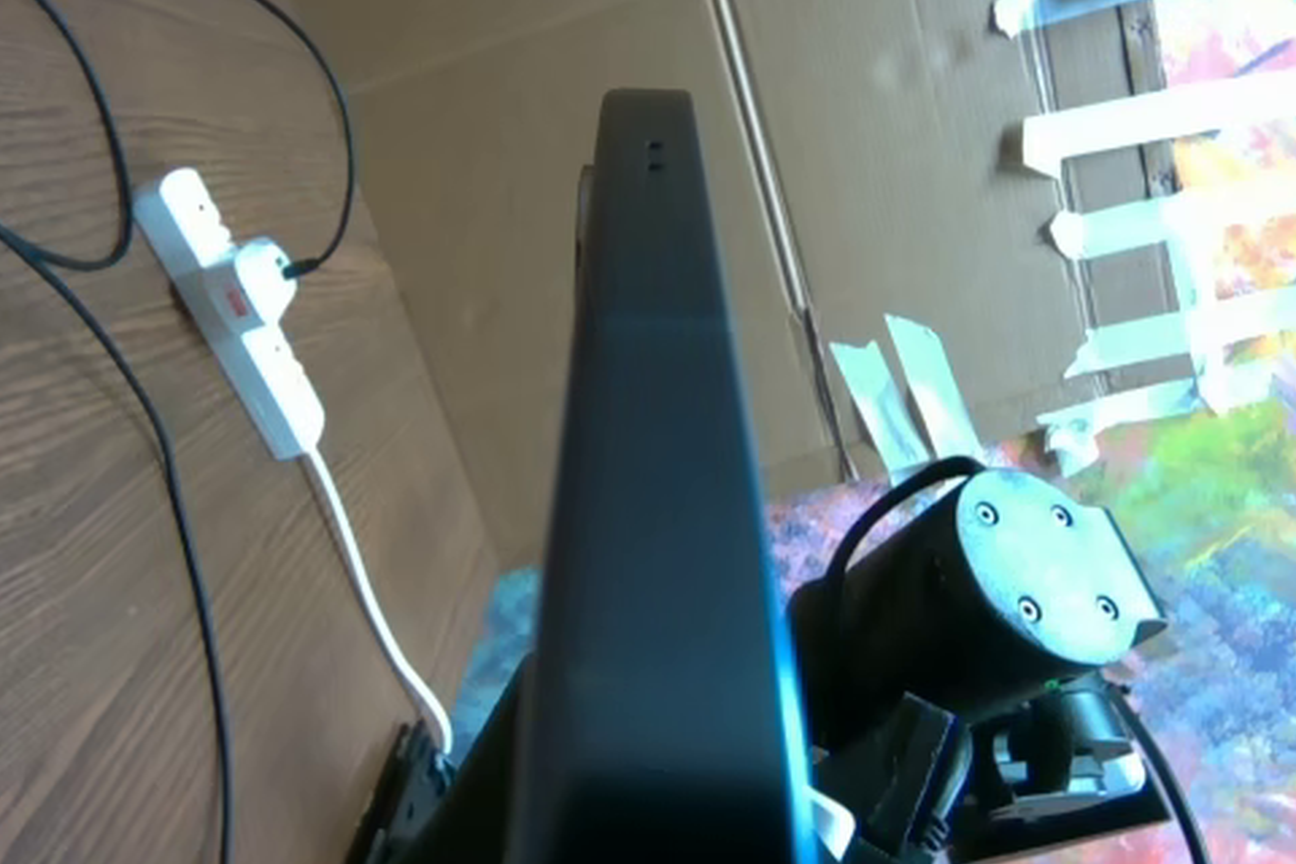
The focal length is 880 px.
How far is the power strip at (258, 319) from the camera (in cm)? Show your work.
Physical size ≈ 19.9 cm
Edges: (172, 171), (320, 426)
Size in the image = √((320 - 172)² + (426 - 171)²) = 295 px
Distance = focal length · physical size / size in the image = 880 · 19.9 / 295 = 59.4 cm
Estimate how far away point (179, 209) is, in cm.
54.2
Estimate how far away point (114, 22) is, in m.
0.582
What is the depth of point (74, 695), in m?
0.384
